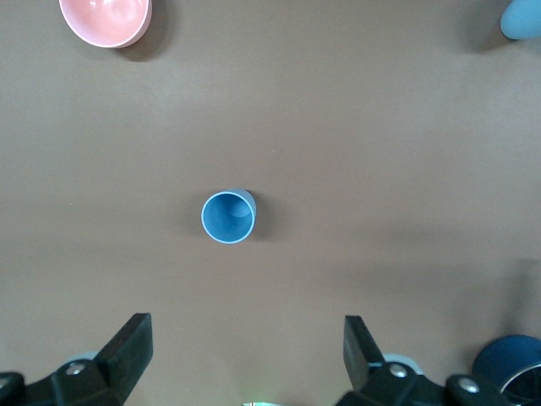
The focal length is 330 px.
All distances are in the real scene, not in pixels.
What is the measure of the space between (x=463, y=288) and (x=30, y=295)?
0.839m

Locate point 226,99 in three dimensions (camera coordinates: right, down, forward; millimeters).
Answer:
(-78, -177, 550)

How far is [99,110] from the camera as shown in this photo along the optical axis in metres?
0.566

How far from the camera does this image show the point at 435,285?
0.597 m

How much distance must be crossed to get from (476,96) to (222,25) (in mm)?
427

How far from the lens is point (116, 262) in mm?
624

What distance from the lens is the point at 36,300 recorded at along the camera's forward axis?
2.135ft

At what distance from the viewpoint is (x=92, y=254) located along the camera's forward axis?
0.623m

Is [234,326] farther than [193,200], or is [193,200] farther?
[234,326]

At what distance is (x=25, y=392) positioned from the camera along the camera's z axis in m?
0.101

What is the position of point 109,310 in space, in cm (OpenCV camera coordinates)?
(-32.5, 21.2, 64.7)

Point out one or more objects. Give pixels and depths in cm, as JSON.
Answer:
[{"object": "navy saucepan", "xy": [507, 359], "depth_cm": 55.8}]

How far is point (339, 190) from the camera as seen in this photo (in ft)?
1.874

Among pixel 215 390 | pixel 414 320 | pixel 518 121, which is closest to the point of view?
pixel 518 121

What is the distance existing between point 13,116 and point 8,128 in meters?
0.025

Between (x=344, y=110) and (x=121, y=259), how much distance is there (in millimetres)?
491

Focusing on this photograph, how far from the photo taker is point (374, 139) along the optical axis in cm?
55.0

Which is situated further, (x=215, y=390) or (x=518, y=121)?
(x=215, y=390)
